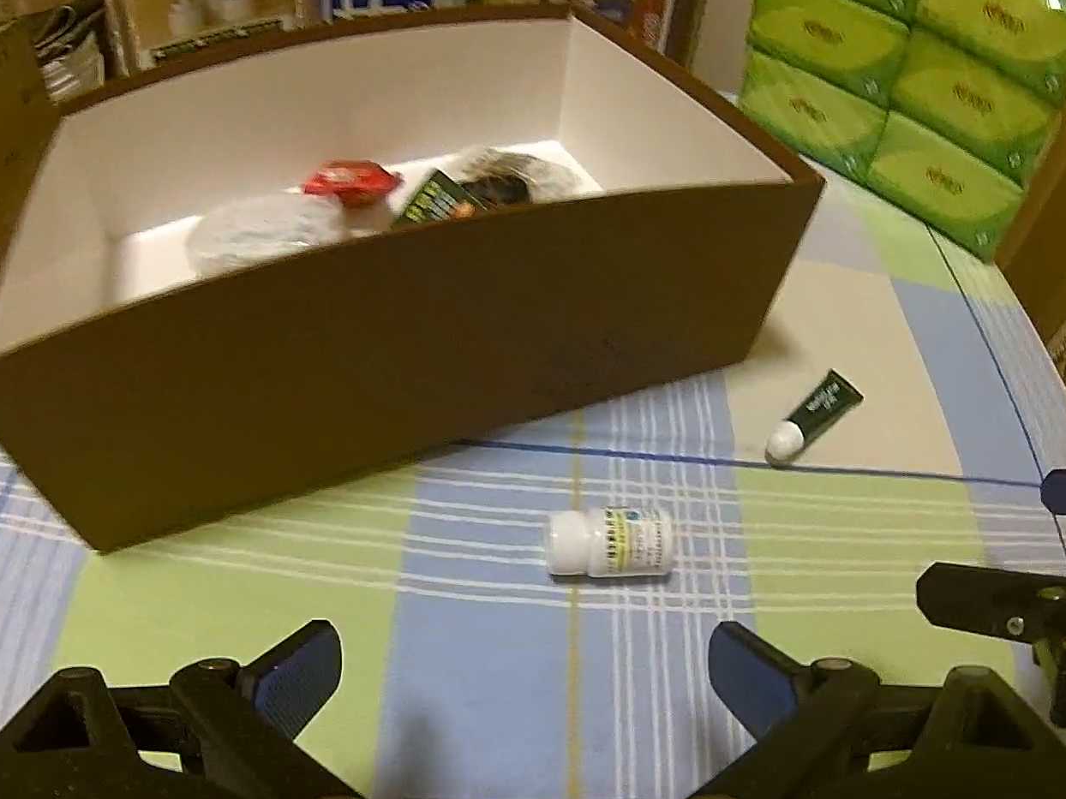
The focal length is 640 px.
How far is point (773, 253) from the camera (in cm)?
25.4
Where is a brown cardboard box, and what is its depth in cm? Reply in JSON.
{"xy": [159, 399], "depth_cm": 18.7}
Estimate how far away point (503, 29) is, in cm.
34.2
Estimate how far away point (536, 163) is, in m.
0.357
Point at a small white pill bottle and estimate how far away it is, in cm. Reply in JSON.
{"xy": [588, 542], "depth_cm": 23.5}
